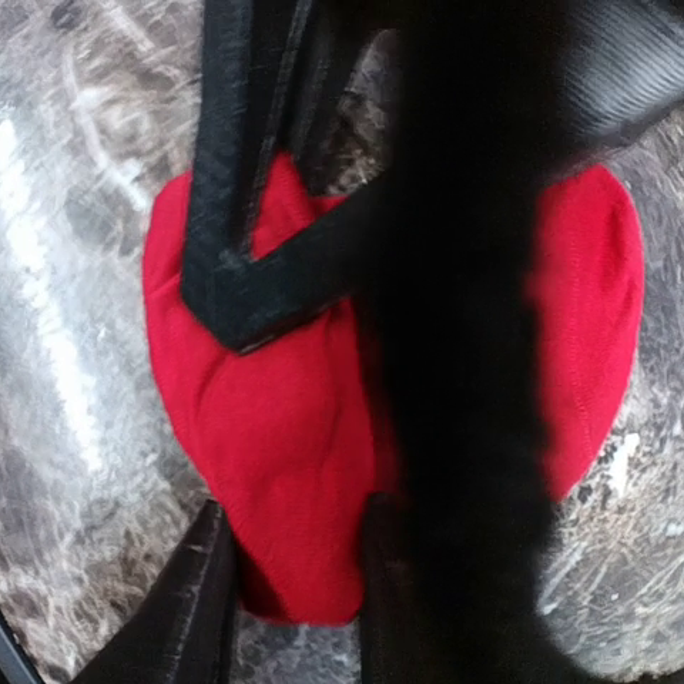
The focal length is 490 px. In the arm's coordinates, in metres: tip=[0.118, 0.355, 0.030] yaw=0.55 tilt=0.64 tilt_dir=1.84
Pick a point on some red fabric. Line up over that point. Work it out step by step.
Red fabric: at (281, 426)
Going straight down, the gripper lands at: (297, 517)
Gap right in the image ≈ -0.004 m
Gap up in the image ≈ 0.018 m
Image right, in the arm's axes = (cos(yaw), sin(yaw)) = (cos(0.55), sin(0.55)) = (0.853, 0.523)
Image up, in the arm's axes = (-sin(yaw), cos(yaw)) = (-0.523, 0.853)
Move = gap right × image right + gap up × image up = -0.004 × (0.853, 0.523) + 0.018 × (-0.523, 0.853) = (-0.013, 0.013) m
New position = tip + move = (0.118, 0.355) + (-0.013, 0.013) = (0.105, 0.368) m
Distance to move = √((-0.013)² + 0.013²) = 0.018 m
Lined up already (within 0.02 m)? 0.018 < 0.02, so yes
